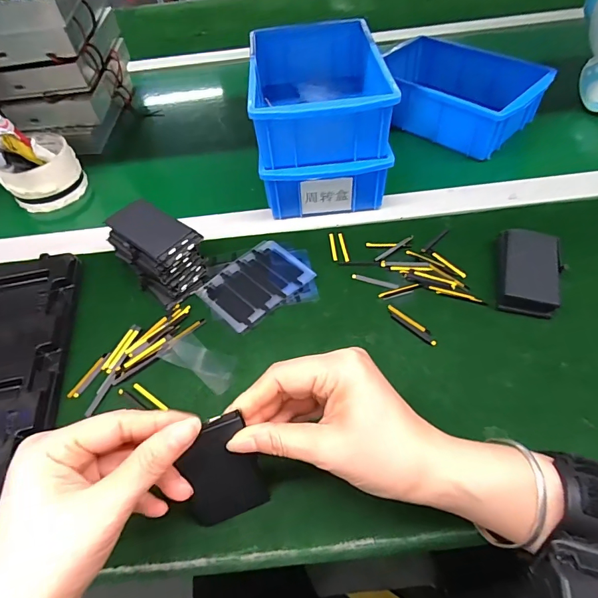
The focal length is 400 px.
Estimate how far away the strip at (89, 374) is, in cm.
34.5
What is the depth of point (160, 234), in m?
0.37
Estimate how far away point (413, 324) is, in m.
0.35
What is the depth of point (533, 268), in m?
0.36
